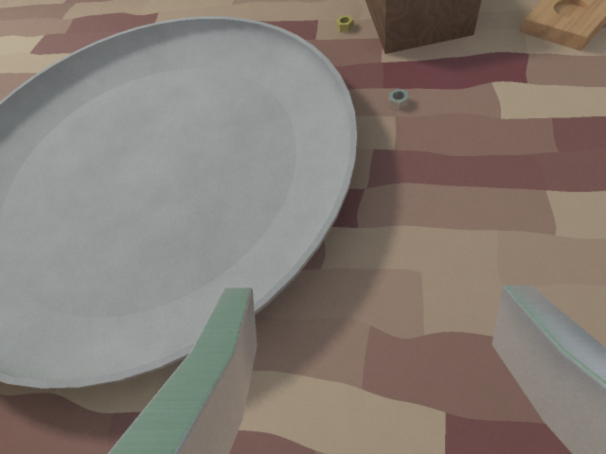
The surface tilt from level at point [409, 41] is 90°.
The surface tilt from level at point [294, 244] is 20°.
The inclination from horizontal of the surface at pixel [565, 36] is 89°.
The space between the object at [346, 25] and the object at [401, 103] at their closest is 69 mm.
